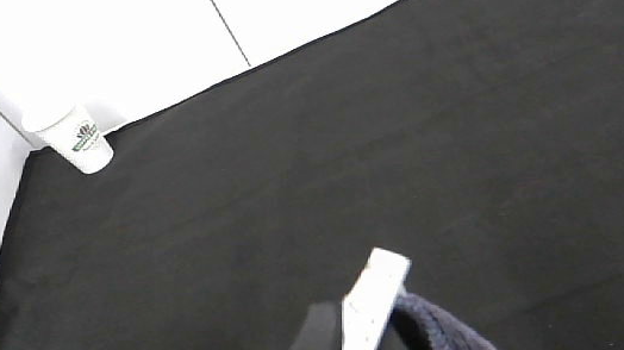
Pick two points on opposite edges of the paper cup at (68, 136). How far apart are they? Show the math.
Actual size: about 7.2 cm
Endpoints: (58, 151), (87, 113)
Apparent size = sqrt((87 - 58)^2 + (151 - 113)^2) = 48 px
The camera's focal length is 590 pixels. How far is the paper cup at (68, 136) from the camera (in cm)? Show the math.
Depth = focal length * actual size / apparent size = 590 * 7.2 / 48 = 88.5 cm
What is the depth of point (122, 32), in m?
0.913
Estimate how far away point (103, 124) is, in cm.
100.8
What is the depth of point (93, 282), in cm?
75.4
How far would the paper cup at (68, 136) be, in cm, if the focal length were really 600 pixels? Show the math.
Depth = focal length * actual size / apparent size = 600 * 7.2 / 48 = 90.0 cm
